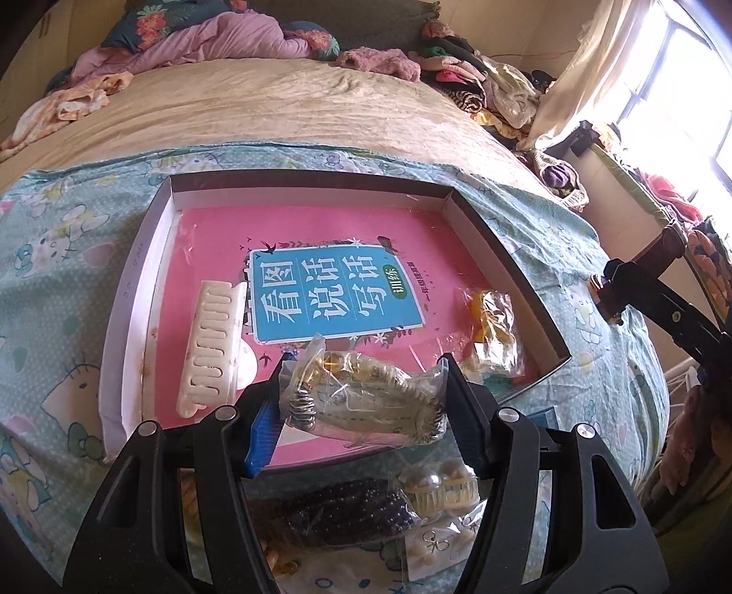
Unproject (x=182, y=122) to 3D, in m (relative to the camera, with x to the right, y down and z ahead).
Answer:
(-0.305, -0.282, 0.332)

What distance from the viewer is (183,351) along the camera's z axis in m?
0.14

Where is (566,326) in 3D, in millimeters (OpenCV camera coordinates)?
(227, 39, 258)

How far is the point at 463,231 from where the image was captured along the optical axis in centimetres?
29.4

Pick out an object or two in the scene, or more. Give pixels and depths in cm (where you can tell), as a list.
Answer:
- shallow box (137,293): 13.7 cm
- dark bead bracelet bag (348,512)

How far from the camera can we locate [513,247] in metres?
0.33

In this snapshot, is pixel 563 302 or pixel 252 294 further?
pixel 563 302

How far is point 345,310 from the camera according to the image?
0.20 meters

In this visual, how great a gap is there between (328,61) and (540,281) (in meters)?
1.38

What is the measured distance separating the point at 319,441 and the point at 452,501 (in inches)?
3.22

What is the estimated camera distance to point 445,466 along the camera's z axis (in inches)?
5.22

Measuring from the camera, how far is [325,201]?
265 mm

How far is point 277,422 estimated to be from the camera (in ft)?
0.28

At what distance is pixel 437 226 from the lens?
0.989 feet

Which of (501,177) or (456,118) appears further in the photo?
(456,118)

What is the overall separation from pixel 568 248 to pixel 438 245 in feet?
1.04

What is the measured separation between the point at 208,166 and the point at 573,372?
0.46 m

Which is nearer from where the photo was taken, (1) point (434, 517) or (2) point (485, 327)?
(1) point (434, 517)
